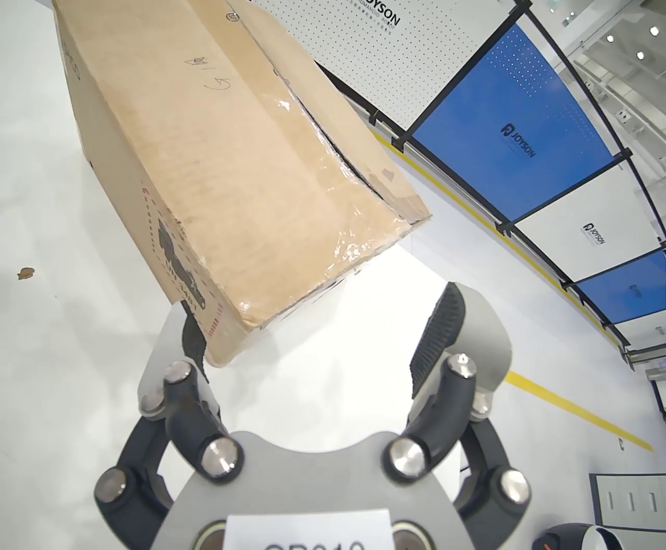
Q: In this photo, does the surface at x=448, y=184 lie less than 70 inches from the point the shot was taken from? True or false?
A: false
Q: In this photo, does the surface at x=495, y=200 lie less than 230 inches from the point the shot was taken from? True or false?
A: true
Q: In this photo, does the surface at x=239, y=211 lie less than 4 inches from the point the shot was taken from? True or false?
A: false
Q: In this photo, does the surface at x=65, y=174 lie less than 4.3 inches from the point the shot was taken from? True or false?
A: false
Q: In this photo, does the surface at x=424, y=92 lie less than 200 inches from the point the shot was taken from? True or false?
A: true
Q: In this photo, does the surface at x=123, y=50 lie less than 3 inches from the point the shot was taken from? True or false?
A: false
